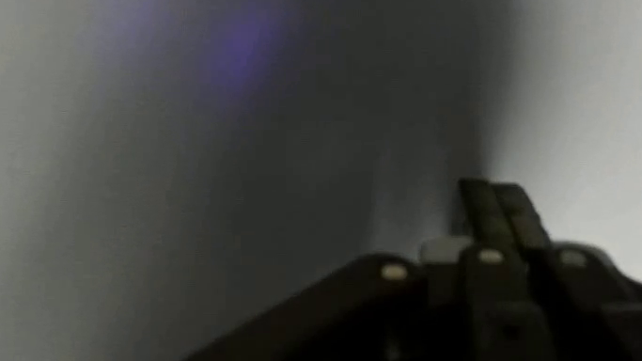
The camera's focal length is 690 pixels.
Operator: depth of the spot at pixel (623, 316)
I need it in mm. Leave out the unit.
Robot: 103
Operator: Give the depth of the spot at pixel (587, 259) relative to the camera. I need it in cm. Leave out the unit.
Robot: 12.8
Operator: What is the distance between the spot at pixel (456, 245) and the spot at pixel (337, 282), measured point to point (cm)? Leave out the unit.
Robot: 3.4
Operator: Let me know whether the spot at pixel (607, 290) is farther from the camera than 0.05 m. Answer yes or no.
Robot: yes
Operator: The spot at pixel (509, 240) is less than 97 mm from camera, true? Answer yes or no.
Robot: no
